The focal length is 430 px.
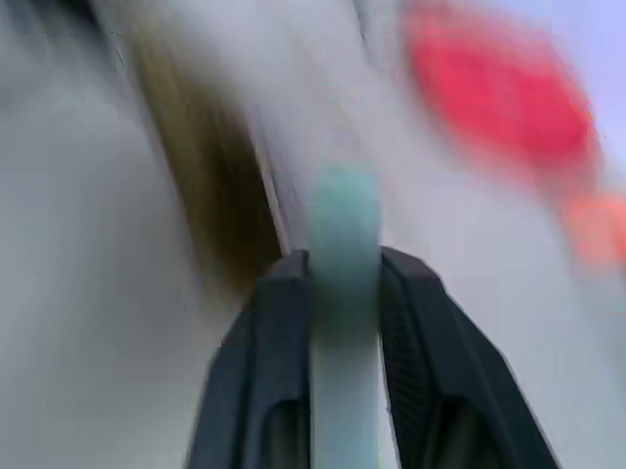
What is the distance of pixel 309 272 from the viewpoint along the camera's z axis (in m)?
0.09

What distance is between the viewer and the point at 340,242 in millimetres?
90

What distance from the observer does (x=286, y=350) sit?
2.47 inches

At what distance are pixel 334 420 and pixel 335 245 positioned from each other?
40mm

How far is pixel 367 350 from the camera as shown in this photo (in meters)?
0.09

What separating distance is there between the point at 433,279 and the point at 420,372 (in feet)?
0.06

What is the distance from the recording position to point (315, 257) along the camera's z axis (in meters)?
0.09

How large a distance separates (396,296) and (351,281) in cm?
1.7

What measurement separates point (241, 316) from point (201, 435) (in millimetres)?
18

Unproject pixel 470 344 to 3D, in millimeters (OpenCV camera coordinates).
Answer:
(24, 17, 65)

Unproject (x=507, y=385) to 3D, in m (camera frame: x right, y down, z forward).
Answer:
(0.028, 0.022, 0.061)

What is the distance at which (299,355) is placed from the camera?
62 millimetres

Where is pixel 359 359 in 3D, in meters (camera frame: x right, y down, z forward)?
(0.010, 0.027, 0.094)

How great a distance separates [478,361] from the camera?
0.06m

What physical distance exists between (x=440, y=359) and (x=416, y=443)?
15 millimetres

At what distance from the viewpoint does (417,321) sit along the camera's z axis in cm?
6.8

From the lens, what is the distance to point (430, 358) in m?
0.06
